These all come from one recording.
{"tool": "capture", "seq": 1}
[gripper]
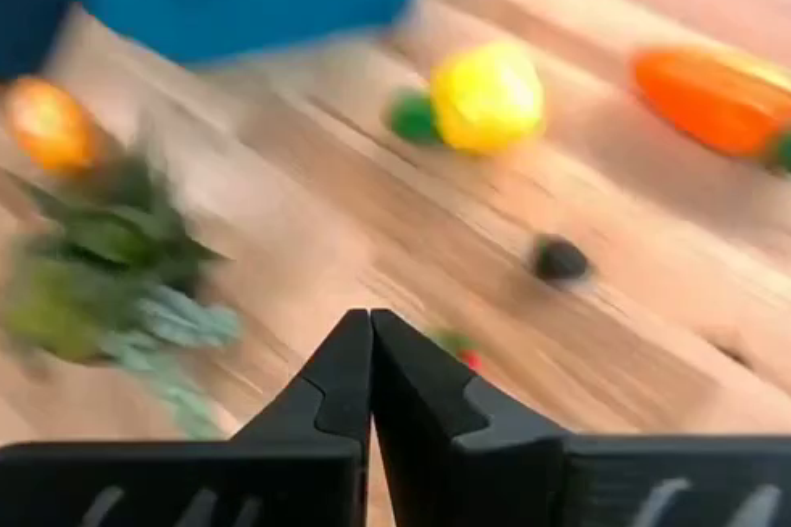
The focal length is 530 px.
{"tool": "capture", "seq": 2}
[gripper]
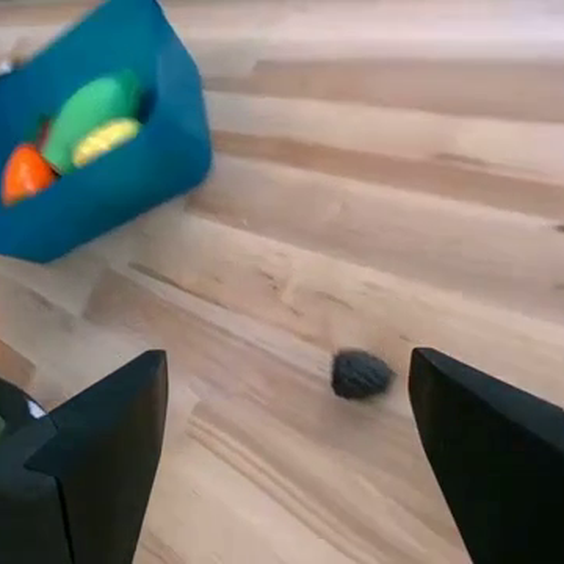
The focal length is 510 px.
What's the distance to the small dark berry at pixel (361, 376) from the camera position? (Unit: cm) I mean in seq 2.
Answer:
It's 21.8 cm away.
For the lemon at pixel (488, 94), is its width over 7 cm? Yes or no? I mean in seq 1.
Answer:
No
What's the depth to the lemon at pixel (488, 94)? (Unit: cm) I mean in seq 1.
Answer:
Roughly 24.4 cm.
